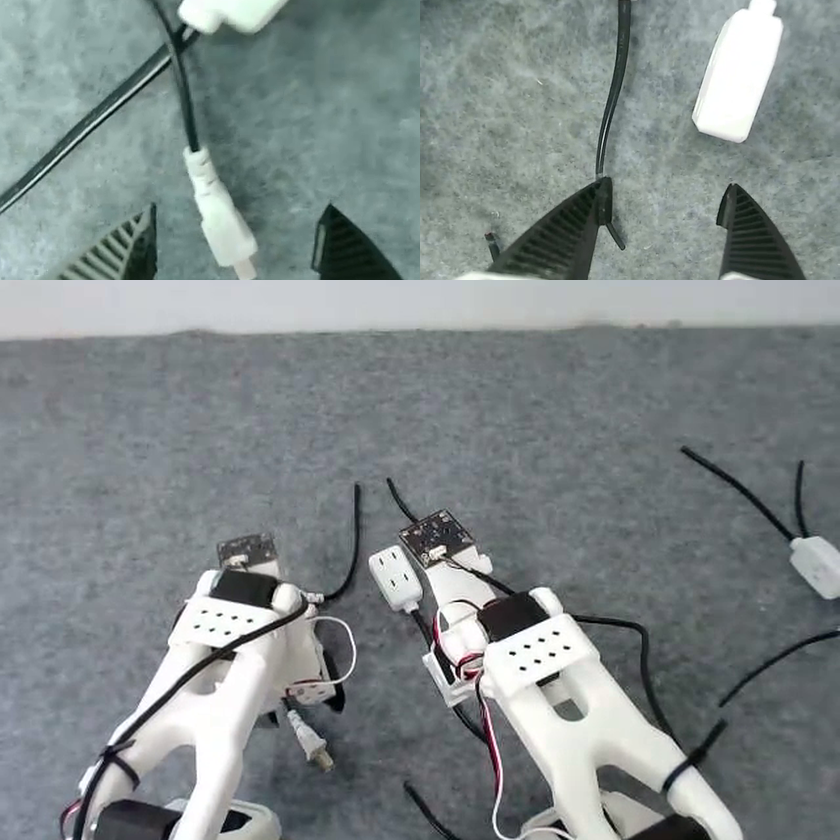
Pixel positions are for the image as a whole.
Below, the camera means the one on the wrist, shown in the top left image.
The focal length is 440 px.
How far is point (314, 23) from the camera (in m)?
0.12
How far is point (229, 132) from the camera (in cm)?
14.2
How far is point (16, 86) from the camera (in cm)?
13.6
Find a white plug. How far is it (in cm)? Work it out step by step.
Pixel: (219, 217)
Edges: (201, 222), (234, 205)
Span in the image = sqrt((234 - 201)^2 + (222 - 205)^2) = 37 px
Physical span: about 1.2 cm
Depth = focal length * physical span / span in the image = 440 * 1.2 / 37 = 14.3 cm
